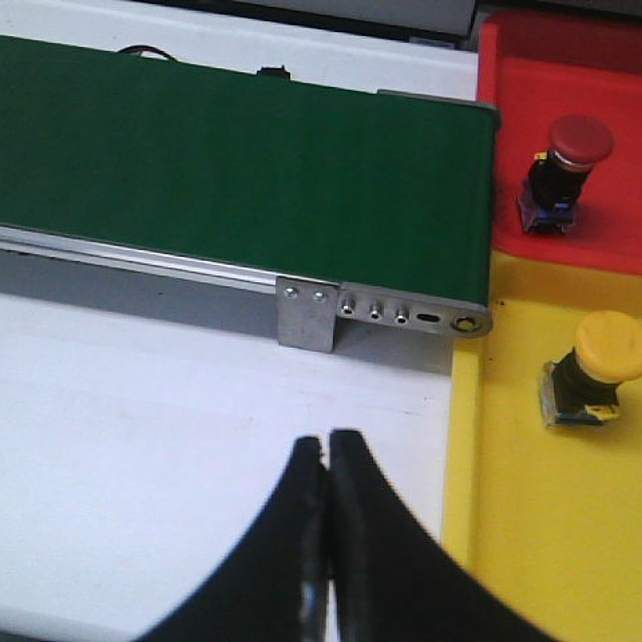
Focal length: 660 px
Which direction, right or left from the camera's perspective, does the red cap near 583,141 travel if someone pushes it directly away from the metal bracket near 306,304? right
In the picture, is moving to the red cap near 583,141 from the centre a move away from or towards the right edge? towards
In which direction, right or left, would the yellow tray near 613,531 travel across the frame if it were brought toward the middle? left
